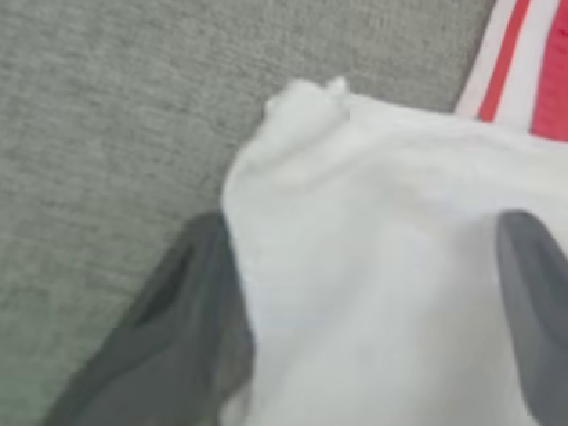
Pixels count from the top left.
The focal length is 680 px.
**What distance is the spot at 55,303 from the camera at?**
About 10.1 cm

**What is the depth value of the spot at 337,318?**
About 10.5 cm

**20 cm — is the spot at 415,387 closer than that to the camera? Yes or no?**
Yes

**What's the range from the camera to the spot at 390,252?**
About 10.9 cm

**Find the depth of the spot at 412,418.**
About 10.3 cm

